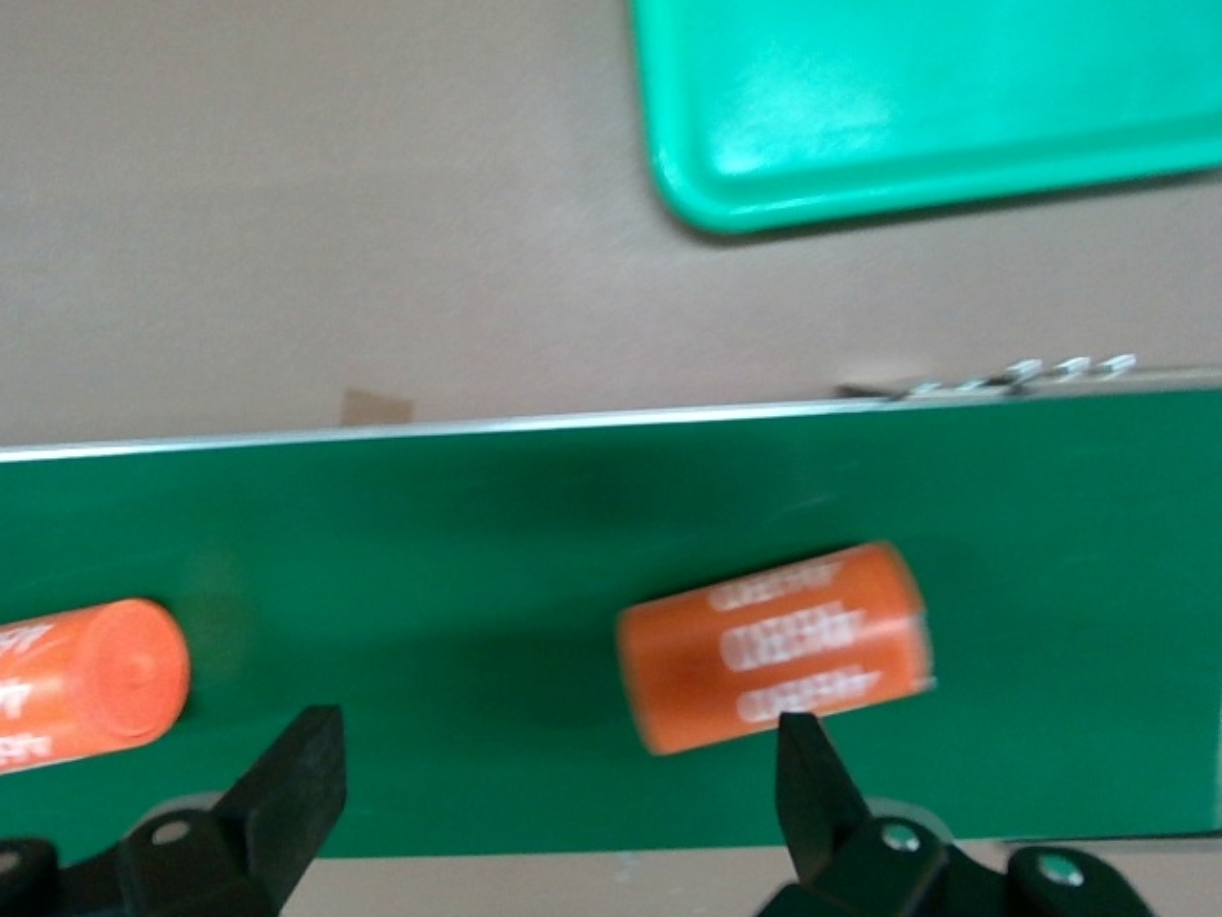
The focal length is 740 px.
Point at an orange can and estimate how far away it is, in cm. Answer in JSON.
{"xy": [96, 679], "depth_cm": 21.9}
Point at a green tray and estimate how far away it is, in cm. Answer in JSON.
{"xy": [430, 581], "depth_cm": 24.2}
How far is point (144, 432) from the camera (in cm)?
31.1
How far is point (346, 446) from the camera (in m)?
0.23
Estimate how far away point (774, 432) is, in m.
0.23
